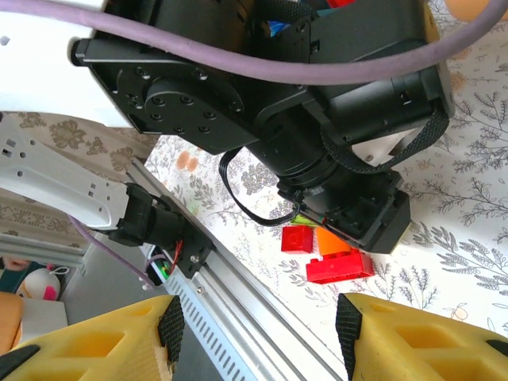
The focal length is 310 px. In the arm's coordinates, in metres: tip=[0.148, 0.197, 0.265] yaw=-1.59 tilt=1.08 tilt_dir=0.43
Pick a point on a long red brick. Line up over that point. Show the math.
Long red brick: pixel (340, 269)
Where the gripper would land: (439, 332)
Error right in the image ≈ -0.069 m
Error up in the image ≈ 0.061 m
Image right, in the arm's axes = (cos(yaw), sin(yaw)) = (cos(-1.59), sin(-1.59)) = (-0.019, -1.000)
Image up, in the arm's axes = (-sin(yaw), cos(yaw)) = (1.000, -0.019)
Move = error right * image right + error up * image up = -0.069 * (-0.019, -1.000) + 0.061 * (1.000, -0.019) = (0.062, 0.068) m
Target = tip + move = (0.148, 0.197) + (0.062, 0.068) = (0.210, 0.265) m
Length of the move = sqrt(0.062^2 + 0.068^2) = 0.092 m
Already lined up (within 0.02 m)? 0.092 >= 0.02, so no
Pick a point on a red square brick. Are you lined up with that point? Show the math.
Red square brick: pixel (299, 239)
Where the gripper would land: (439, 332)
Error right in the image ≈ -0.121 m
Error up in the image ≈ 0.107 m
Image right, in the arm's axes = (cos(yaw), sin(yaw)) = (cos(-1.59), sin(-1.59)) = (-0.019, -1.000)
Image up, in the arm's axes = (-sin(yaw), cos(yaw)) = (1.000, -0.019)
Move = error right * image right + error up * image up = -0.121 * (-0.019, -1.000) + 0.107 * (1.000, -0.019) = (0.109, 0.119) m
Target = tip + move = (0.148, 0.197) + (0.109, 0.119) = (0.257, 0.316) m
Length of the move = sqrt(0.109^2 + 0.119^2) = 0.161 m
Lined up (within 0.02 m)? 0.161 >= 0.02, so no
